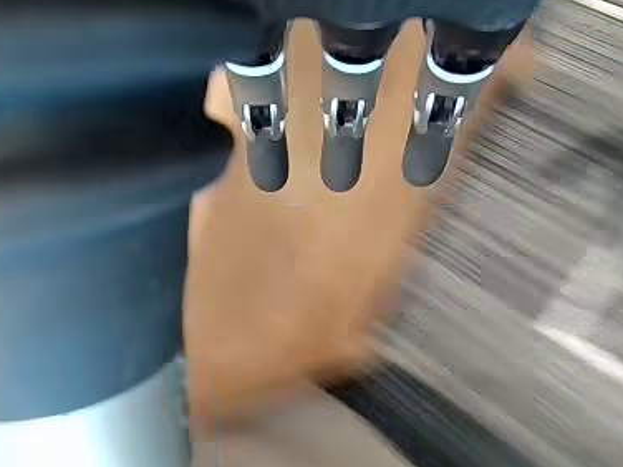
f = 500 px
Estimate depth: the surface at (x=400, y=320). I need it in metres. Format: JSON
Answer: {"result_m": 0.643}
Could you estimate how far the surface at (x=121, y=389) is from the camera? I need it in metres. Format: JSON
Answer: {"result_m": 0.069}
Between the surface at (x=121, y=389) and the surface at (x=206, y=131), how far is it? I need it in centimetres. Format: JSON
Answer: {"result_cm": 3.8}
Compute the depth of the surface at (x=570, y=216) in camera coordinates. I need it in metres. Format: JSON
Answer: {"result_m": 0.573}
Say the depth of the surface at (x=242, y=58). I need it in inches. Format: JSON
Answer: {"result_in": 2.4}
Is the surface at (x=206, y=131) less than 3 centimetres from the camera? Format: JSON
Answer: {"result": false}
